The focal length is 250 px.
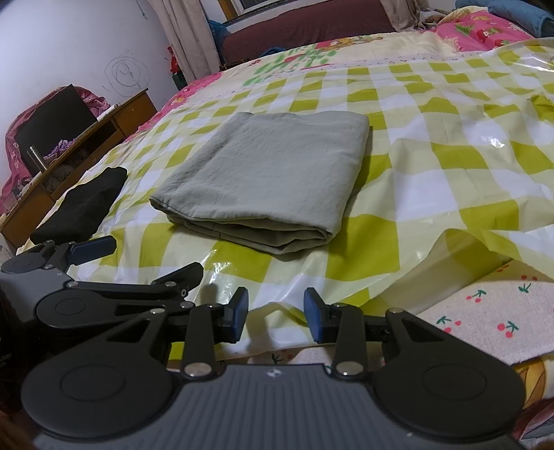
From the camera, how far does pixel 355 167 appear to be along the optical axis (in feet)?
0.753

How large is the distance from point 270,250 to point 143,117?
1769 mm

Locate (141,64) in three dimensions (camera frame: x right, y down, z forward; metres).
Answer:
(-1.252, -1.572, 1.856)

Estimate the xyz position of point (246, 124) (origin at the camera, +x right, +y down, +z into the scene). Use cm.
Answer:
(-3.6, -14.3, 33.2)

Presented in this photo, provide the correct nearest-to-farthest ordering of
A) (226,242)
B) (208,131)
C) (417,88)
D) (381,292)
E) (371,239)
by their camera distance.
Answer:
(381,292) < (371,239) < (226,242) < (417,88) < (208,131)

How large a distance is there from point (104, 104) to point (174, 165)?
6.027ft

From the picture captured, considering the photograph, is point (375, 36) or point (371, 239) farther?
point (375, 36)

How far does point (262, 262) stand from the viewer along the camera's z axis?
0.685 feet

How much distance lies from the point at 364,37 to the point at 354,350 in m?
1.200

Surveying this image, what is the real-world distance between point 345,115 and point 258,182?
0.155m

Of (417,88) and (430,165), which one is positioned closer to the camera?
(430,165)

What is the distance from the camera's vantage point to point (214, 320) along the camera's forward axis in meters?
0.088

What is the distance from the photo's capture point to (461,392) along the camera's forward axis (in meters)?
0.038

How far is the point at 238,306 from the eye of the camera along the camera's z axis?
0.101 meters

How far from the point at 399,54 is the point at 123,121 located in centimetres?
160.4

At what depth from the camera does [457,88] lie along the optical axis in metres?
0.311

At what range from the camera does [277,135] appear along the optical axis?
0.299 metres

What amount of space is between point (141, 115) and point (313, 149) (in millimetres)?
1705

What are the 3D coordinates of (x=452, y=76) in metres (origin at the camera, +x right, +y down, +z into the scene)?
(0.364, -0.310, 0.355)

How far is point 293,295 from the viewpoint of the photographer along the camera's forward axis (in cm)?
17.5

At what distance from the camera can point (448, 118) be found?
23.5 centimetres

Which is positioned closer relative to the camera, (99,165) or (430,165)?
(430,165)

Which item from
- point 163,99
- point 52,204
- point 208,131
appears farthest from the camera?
point 163,99
